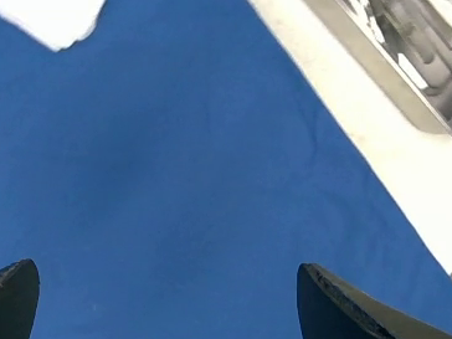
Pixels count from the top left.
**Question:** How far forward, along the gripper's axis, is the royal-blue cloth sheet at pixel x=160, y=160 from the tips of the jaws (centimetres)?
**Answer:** 17.8cm forward.

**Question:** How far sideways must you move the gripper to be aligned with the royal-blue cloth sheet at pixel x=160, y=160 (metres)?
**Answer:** 0.015m to the left, roughly.

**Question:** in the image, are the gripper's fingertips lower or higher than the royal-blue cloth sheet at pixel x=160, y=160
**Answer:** In the image, the gripper's fingertips appear lower than the royal-blue cloth sheet at pixel x=160, y=160.

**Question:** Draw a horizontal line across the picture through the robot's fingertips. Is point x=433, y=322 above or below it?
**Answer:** Point x=433, y=322 appears below the robot's fingertips in the picture.

